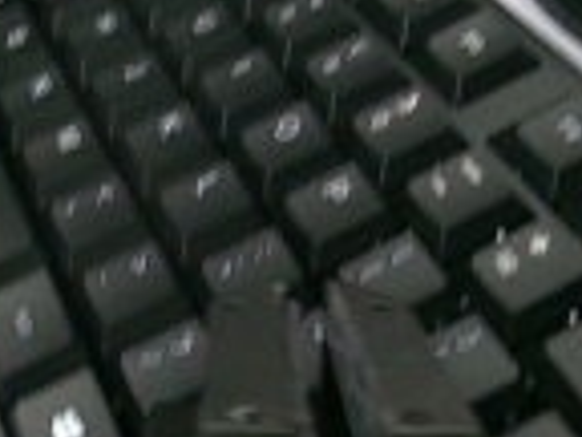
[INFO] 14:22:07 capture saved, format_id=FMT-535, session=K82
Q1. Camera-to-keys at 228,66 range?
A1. ~182 mm

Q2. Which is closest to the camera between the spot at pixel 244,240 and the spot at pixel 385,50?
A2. the spot at pixel 244,240

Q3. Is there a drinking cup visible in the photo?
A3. No, there is no drinking cup visible in the photo.

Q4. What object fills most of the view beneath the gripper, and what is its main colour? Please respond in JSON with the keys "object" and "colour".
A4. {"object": "keyboard", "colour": "black"}

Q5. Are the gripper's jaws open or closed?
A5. The gripper's jaws are slightly open, with a narrow gap between them.

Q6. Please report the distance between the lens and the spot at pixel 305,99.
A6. ~180 mm

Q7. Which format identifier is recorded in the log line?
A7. FMT-535

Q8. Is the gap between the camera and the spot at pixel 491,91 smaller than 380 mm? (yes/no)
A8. yes

